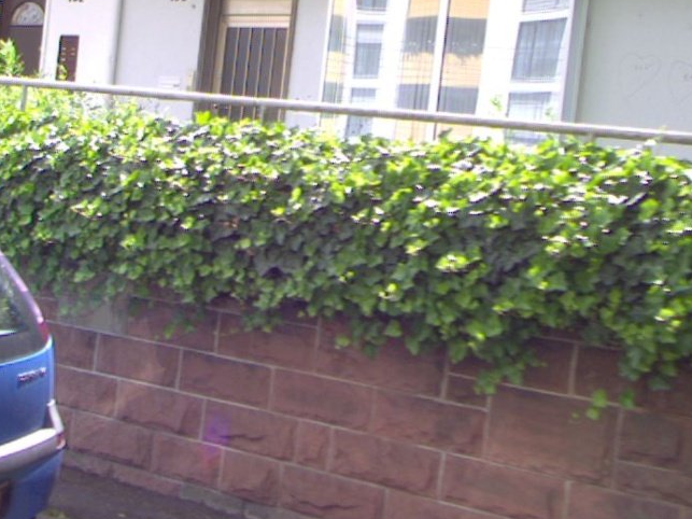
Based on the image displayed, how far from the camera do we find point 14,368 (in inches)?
142

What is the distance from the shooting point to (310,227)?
4.54 m

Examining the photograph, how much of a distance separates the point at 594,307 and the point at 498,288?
0.37 m

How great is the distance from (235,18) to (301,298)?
8.38 metres

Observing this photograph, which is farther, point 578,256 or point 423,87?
point 423,87

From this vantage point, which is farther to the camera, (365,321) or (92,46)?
(92,46)

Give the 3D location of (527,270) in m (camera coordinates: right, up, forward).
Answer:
(0.69, -0.04, 4.18)

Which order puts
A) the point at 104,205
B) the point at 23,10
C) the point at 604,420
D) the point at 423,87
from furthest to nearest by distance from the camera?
the point at 23,10 > the point at 423,87 > the point at 104,205 > the point at 604,420

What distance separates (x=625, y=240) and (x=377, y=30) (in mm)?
7662

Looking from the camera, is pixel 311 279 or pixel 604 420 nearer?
pixel 604 420

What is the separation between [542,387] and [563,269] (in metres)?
0.50

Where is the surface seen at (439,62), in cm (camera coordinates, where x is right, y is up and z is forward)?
(89, 184, 1051)

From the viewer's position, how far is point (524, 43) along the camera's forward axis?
10662 millimetres

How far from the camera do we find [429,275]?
4234 millimetres

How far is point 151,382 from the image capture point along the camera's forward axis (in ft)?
16.7

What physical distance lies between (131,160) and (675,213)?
242cm

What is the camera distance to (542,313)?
403 centimetres

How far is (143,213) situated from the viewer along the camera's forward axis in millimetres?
4865

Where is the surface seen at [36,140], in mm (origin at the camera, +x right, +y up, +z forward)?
(-1553, 574, 5172)

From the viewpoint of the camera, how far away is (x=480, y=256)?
4.18 metres

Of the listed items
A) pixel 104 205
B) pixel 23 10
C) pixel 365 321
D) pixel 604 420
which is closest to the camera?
pixel 604 420

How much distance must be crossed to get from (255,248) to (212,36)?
8103 mm

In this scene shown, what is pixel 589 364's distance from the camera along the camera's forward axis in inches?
166
